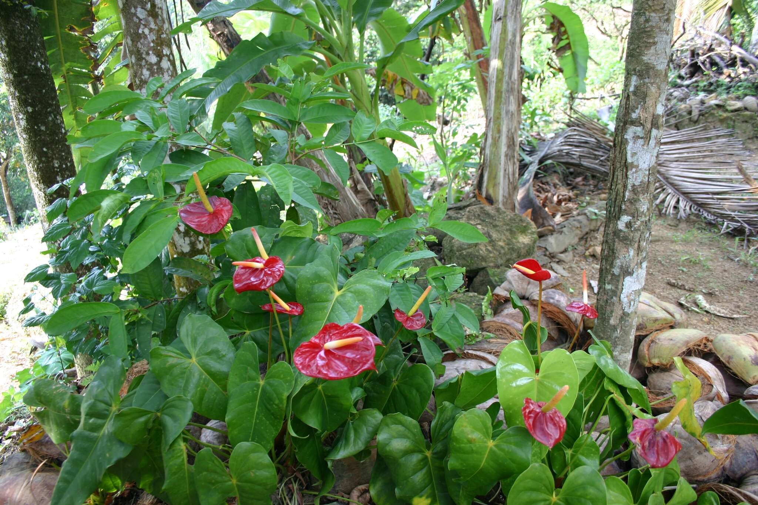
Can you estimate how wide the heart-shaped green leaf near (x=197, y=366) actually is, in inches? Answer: 6.8
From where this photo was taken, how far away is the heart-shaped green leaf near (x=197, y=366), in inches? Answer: 36.5
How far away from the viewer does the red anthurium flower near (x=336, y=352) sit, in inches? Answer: 31.1
